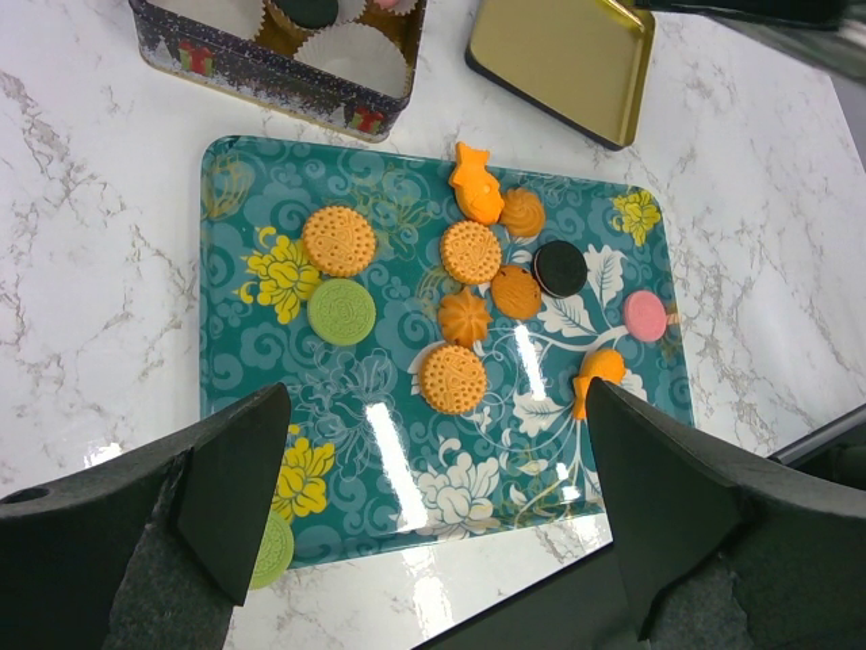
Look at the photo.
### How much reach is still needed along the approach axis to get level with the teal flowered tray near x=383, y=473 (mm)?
roughly 65 mm

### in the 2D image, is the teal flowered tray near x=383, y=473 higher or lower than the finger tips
lower

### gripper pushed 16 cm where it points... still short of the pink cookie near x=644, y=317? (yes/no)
yes

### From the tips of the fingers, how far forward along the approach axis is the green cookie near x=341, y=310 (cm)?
roughly 14.6 cm

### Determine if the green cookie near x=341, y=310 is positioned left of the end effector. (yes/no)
yes

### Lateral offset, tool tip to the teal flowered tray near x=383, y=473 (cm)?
left 3.5 cm

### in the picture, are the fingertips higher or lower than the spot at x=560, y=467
higher

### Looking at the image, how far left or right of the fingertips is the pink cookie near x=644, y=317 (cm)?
right 17.5 cm

